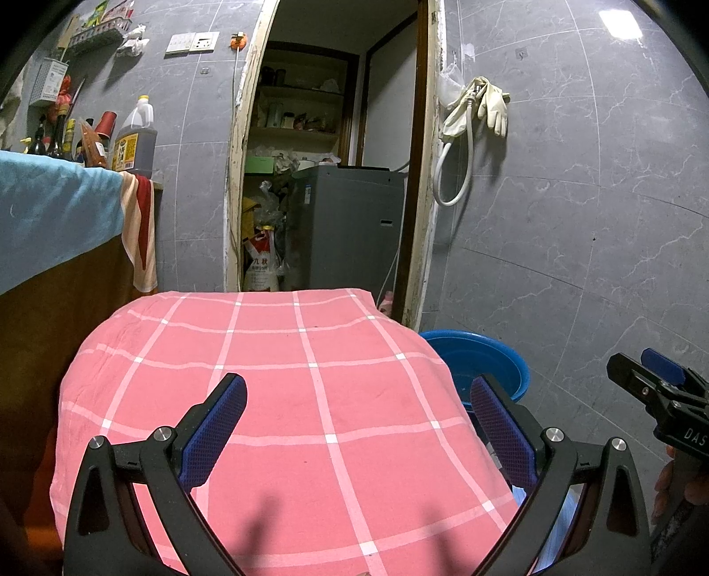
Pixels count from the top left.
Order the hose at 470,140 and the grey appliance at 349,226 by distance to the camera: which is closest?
The hose, it seems.

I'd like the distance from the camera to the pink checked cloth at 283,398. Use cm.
Approximately 23.7 cm.

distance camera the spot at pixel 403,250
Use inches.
The camera is 45.1 in from the spot at pixel 403,250.

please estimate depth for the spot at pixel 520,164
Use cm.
Around 69.9 cm.

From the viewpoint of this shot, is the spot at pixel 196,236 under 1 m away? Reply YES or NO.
YES

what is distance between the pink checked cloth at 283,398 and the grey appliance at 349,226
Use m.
Roughly 1.132 m in a straight line.

